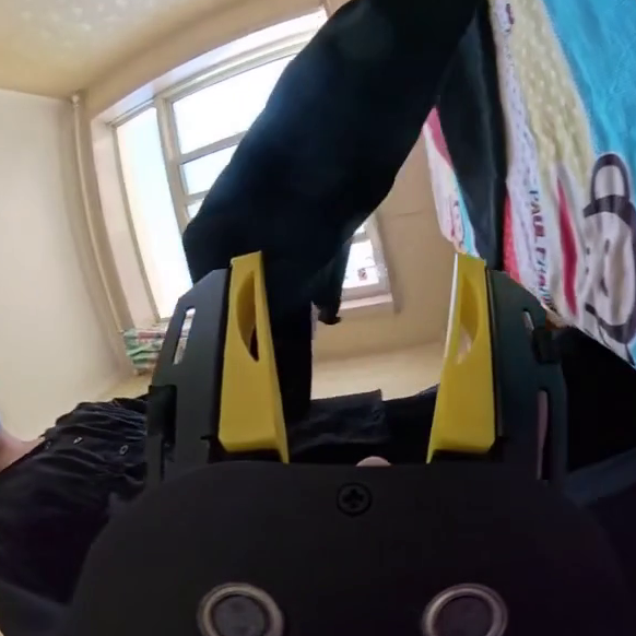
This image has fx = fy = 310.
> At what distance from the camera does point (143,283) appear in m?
2.7 m
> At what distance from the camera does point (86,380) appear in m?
2.4 m
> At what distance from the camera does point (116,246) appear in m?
2.5 m
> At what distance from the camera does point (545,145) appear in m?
0.3 m
